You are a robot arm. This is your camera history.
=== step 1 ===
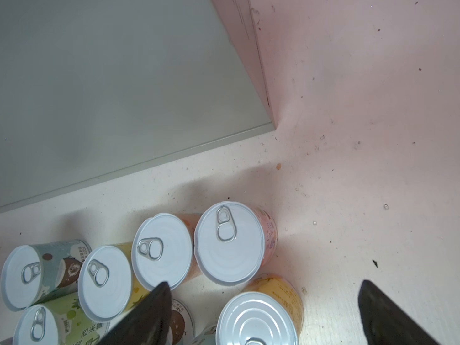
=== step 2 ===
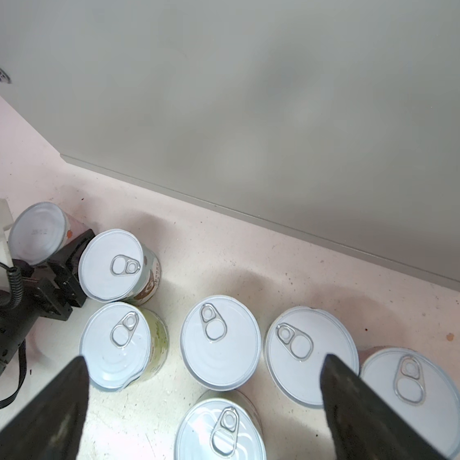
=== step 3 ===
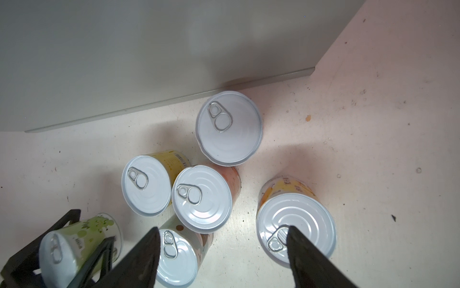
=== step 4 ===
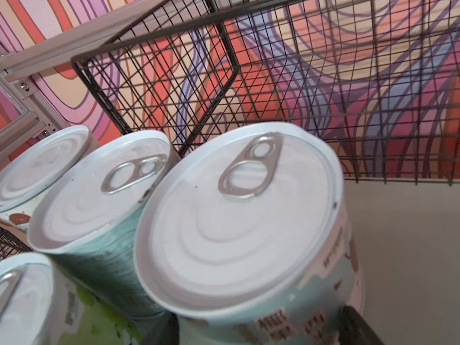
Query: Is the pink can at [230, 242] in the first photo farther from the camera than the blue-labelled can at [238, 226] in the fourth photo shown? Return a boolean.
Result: True
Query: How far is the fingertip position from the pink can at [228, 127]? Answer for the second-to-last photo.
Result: 10.3 centimetres
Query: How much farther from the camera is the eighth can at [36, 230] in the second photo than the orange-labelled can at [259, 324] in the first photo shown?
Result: 13.8 centimetres
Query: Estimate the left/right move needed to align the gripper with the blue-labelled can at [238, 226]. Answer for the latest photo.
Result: Left 0.4 centimetres
